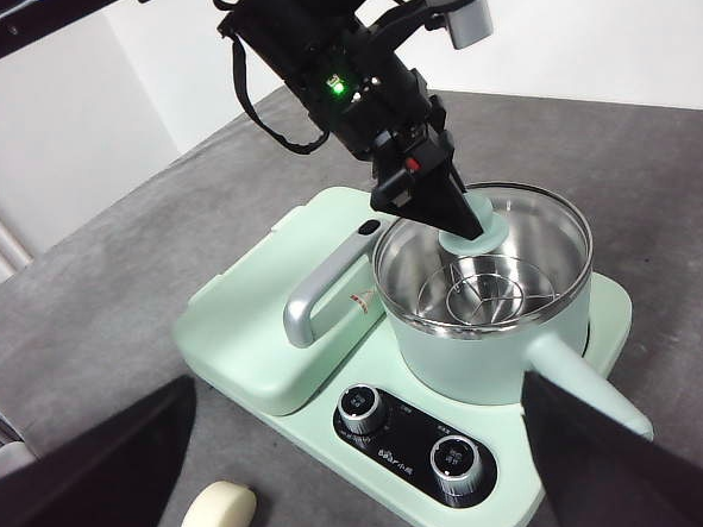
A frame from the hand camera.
Looking at this photo, is point (315, 337) or the table @ (112, 324) farther from where the picture was taken? Answer: The table @ (112, 324).
How much distance separates the camera from point (198, 236)? (Unit: cm) Answer: Approximately 77.6 cm.
Looking at this photo, is point (552, 105) farther from the camera than point (14, 252)? Reply YES or NO. Answer: NO.
Q: distance between point (14, 252) and the table @ (112, 324)? (Unit: cm) Answer: Approximately 92.6 cm.
How distant is point (315, 337) from point (198, 236)? (Unit: cm) Answer: Approximately 39.5 cm.
